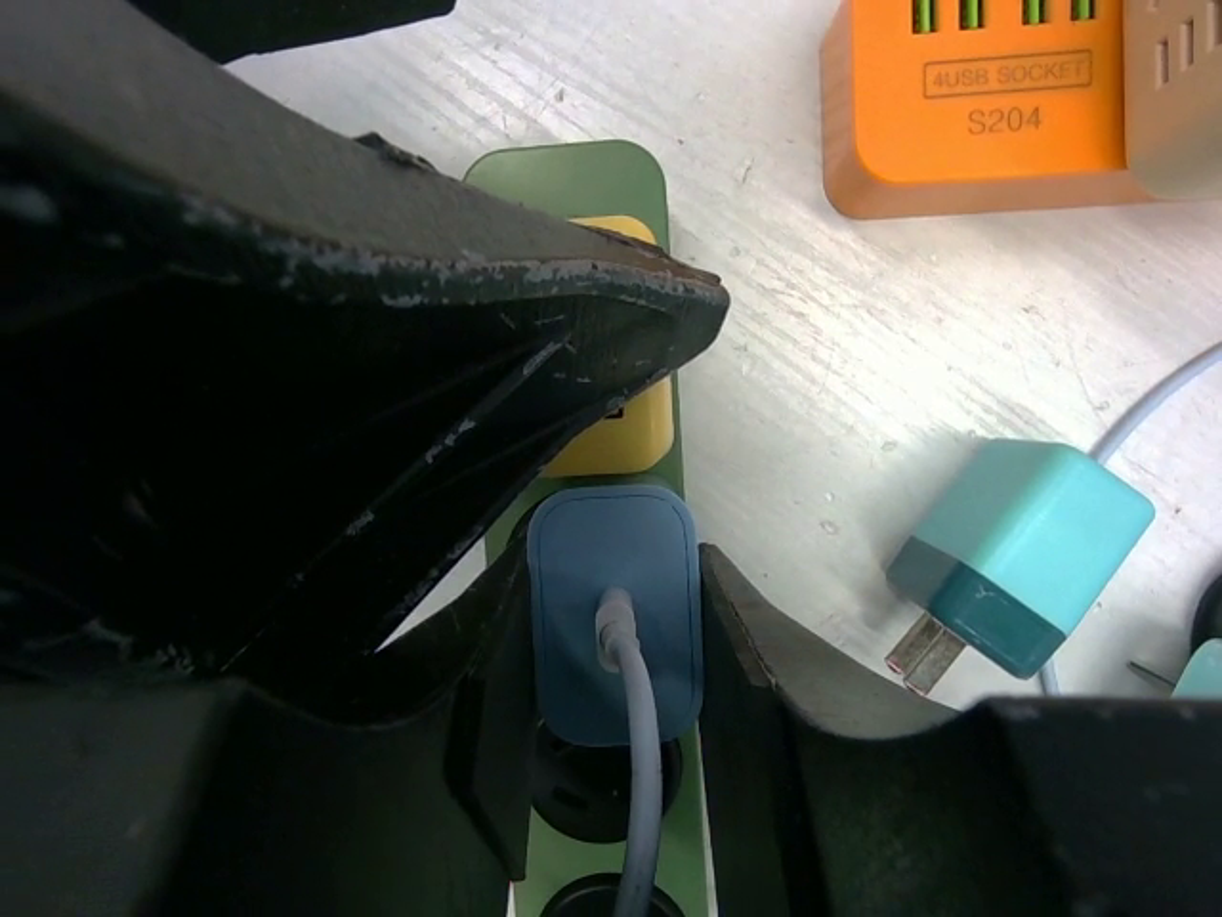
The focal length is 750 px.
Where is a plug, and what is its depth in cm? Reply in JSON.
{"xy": [1028, 533], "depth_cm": 15.0}
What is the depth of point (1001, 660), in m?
0.152
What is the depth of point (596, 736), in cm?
12.9
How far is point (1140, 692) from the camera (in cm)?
19.0
